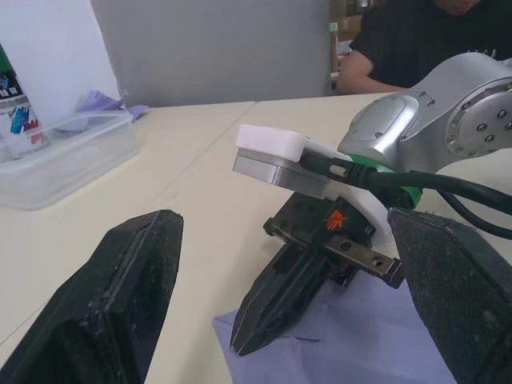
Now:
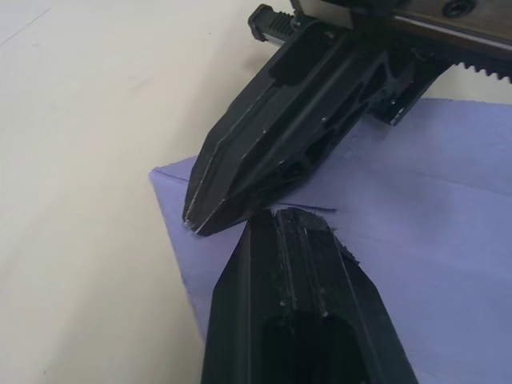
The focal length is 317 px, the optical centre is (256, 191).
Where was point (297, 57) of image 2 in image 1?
[283, 262]
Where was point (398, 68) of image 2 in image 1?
[332, 265]
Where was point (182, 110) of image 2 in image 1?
[225, 281]
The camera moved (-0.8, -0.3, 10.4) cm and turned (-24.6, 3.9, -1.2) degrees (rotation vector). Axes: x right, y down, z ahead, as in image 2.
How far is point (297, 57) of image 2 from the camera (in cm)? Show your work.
Same point in image 1: (283, 262)
Lens distortion: small
With the camera's turn undone = (283, 262) rotated by (24.6, -3.9, 1.2) degrees = (261, 124)
Shift in y = 124 - 57 = 67 px
Pixels from centre = 124 - 191 = -67 px
Depth = (focal length * move down - pixels from centre * move ahead) / shift = (317 * (-0.3) - (-67) * 10.4) / 67 = (-95.1 - (-696.8)) / 67 = 601.7 / 67 = 9.0 cm
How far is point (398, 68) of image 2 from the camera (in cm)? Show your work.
Same point in image 1: (332, 265)
Lens distortion: small
With the camera's turn undone = (332, 265) rotated by (24.6, -3.9, 1.2) degrees = (309, 128)
Shift in x = 309 - 398 = -89 px
Pixels from centre = 309 - 256 = 53 px
Depth = (focal length * move right - pixels from centre * move ahead) / shift = (317 * (-0.8) - 53 * 10.4) / (-89) = (-253.6 - 551.2) / (-89) = -804.8 / (-89) = 9.0 cm
